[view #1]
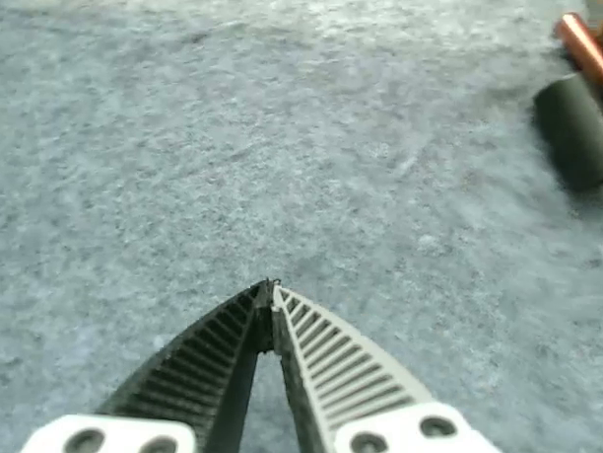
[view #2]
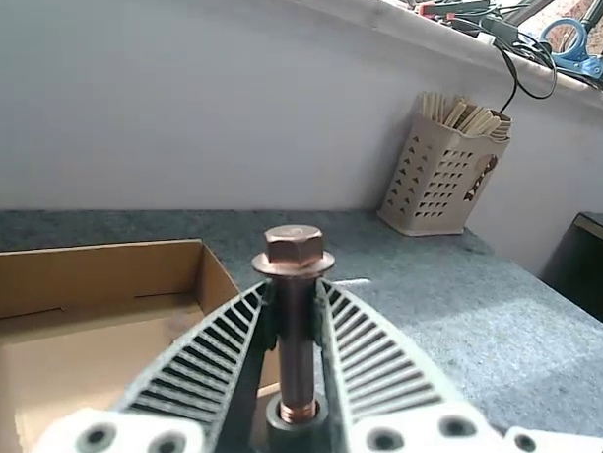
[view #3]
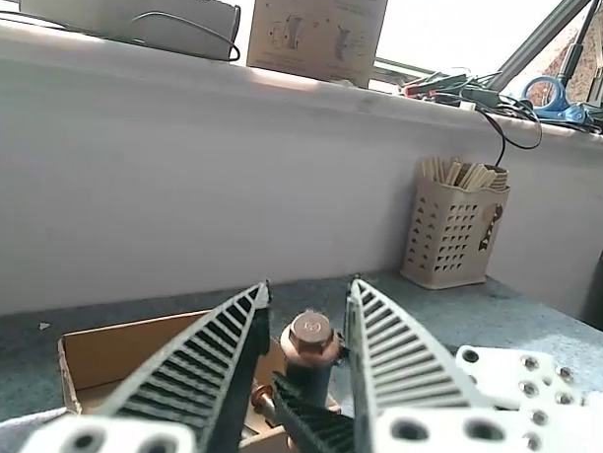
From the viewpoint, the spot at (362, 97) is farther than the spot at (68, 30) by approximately 6.4 in.
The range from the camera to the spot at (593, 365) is 20.7 in.
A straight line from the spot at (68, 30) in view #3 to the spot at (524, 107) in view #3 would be 26.7 in long.
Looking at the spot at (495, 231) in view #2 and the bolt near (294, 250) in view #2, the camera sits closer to the bolt near (294, 250) in view #2.
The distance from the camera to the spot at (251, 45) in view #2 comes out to 17.0 in.
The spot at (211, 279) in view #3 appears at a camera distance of 21.4 in.
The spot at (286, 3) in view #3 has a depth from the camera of 20.0 in.
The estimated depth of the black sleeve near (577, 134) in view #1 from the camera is 5.5 in.
